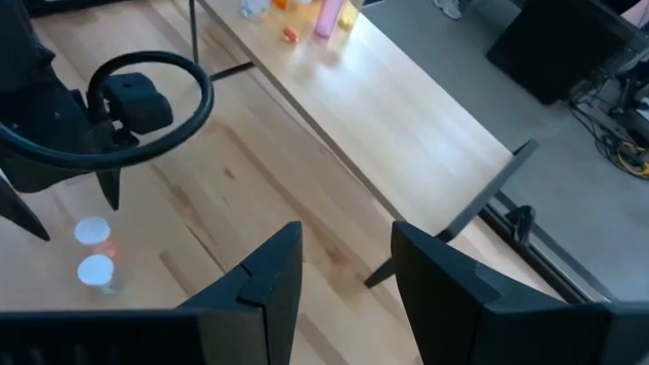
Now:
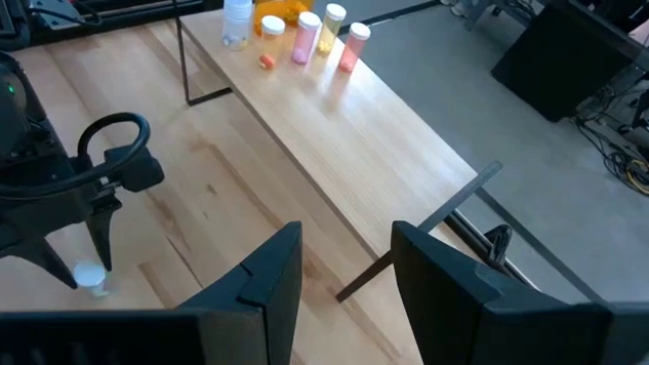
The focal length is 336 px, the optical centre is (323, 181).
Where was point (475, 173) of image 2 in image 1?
[510, 153]
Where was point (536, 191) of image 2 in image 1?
[532, 173]
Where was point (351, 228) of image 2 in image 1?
[392, 209]
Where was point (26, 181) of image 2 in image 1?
moved
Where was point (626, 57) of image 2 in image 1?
[620, 38]
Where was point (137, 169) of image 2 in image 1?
moved
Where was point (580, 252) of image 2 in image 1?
[574, 233]
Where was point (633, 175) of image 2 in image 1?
[623, 157]
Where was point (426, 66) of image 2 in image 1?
[421, 48]
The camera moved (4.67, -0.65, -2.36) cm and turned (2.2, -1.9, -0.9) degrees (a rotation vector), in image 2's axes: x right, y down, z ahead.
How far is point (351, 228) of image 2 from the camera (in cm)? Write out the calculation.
Same point in image 1: (392, 209)
Lens distortion: small
Corrected for the turn = (392, 209) rotated by (-2.2, 1.9, 0.9) degrees = (403, 223)
Shift in x = 403 - 351 = 52 px
Pixels from centre = 403 - 323 = 80 px
Depth = (focal length * move right - pixels from centre * move ahead) / shift = (336 * 4.67 - 80 * (-2.36)) / 52 = (1569.12 - (-188.8)) / 52 = 1757.92 / 52 = 33.8 cm
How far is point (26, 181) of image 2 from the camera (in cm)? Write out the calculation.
Same point in image 1: it moved, so can't triangulate
Depth by eye ≈ 24.1 cm
